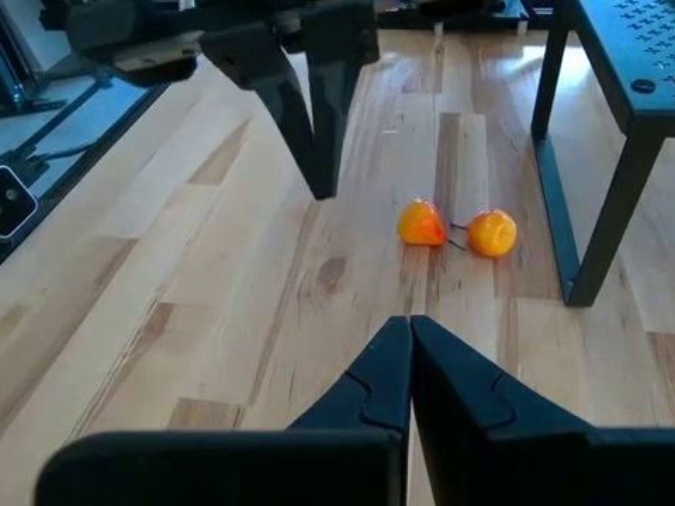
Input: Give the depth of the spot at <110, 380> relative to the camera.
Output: That's 10.8 in.
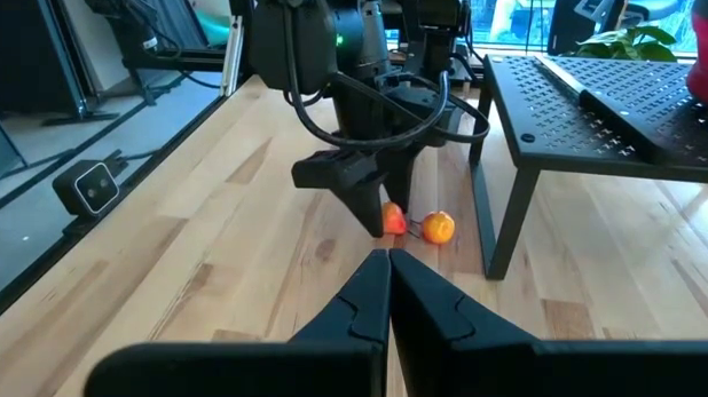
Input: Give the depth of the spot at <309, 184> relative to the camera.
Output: That's 11.2 in.
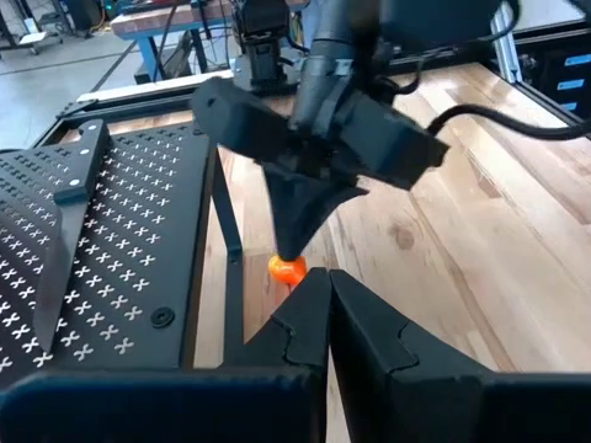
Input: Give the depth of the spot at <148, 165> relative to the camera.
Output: That's 10.0 in.
